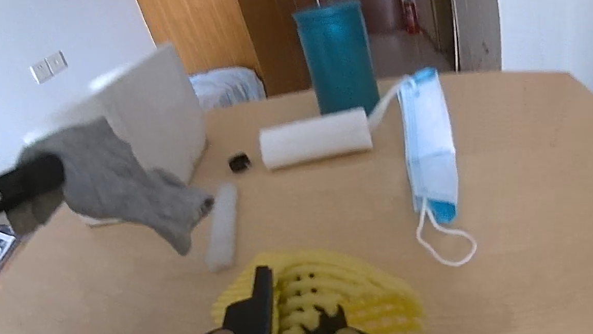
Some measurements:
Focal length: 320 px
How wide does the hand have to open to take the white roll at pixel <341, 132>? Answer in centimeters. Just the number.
4.4
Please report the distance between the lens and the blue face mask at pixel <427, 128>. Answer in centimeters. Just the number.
25.0
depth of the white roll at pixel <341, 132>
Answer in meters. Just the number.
0.314
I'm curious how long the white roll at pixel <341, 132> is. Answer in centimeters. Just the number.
11.6
